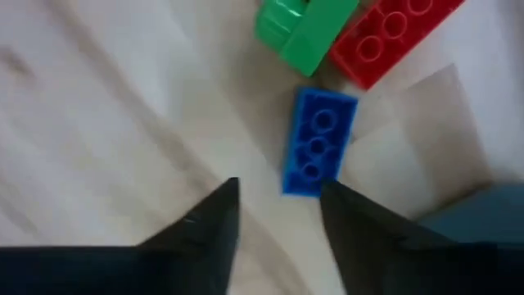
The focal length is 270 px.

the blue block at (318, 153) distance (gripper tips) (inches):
2.3
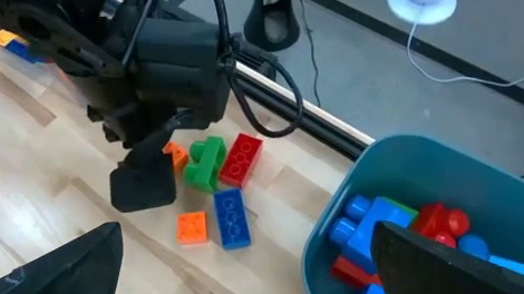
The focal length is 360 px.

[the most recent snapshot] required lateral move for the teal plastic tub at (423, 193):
right
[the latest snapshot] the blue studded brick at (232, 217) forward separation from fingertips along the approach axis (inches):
10.8
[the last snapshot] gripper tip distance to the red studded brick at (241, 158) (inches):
13.3
